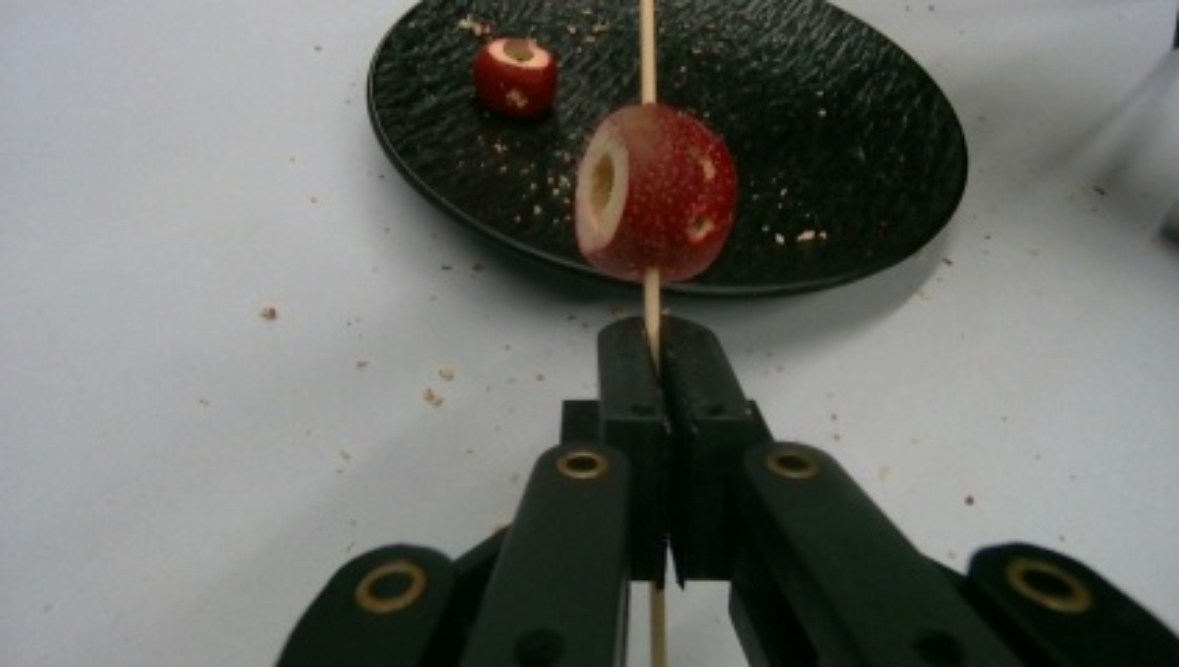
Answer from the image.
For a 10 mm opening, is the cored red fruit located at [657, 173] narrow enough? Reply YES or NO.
NO
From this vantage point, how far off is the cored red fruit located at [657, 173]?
roughly 80 mm
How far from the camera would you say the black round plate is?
roughly 233 mm
